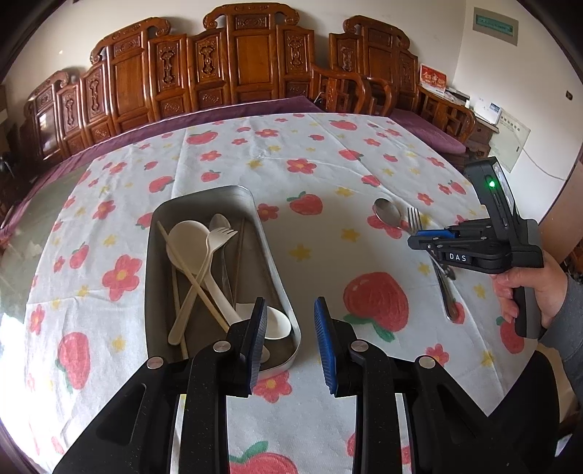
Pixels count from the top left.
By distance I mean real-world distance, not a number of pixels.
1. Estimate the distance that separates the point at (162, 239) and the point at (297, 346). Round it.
20 centimetres
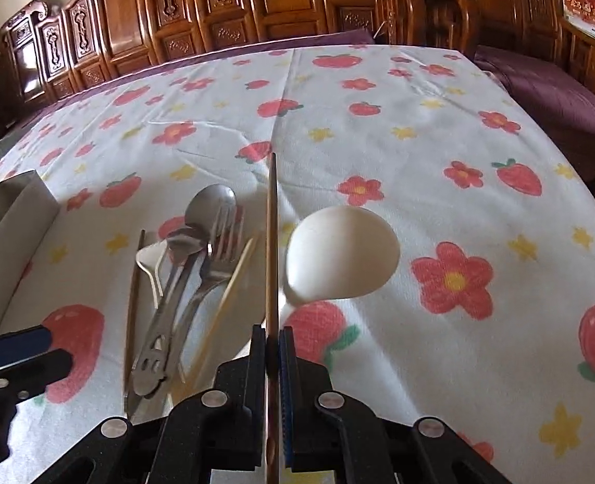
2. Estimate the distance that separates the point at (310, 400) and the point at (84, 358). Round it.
17 centimetres
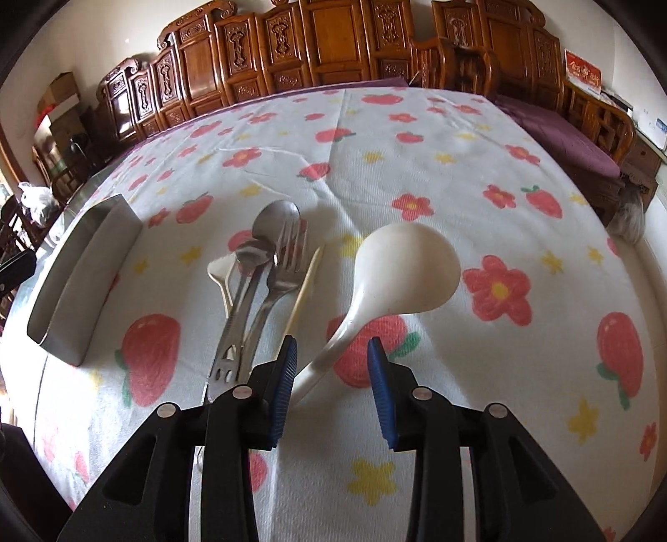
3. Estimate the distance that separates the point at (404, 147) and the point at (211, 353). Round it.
28 centimetres
